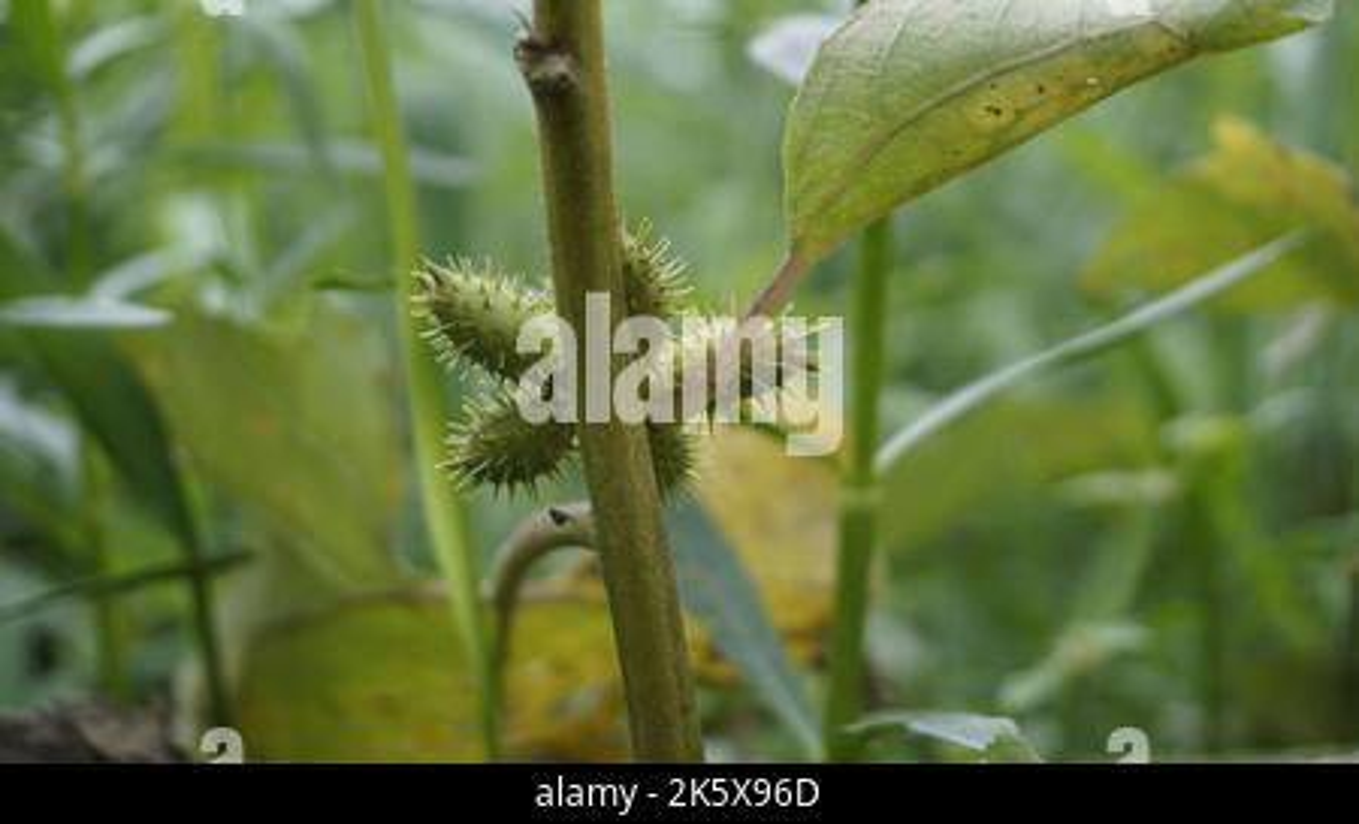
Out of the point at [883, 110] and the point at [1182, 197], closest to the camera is the point at [883, 110].
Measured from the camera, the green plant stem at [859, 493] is 54.6 centimetres away.
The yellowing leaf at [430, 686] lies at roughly 57.7 centimetres from the camera.
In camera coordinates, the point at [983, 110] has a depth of 42.8 centimetres.
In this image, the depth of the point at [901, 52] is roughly 42.6 centimetres.
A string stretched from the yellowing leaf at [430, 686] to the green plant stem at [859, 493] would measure 9.1 centimetres.
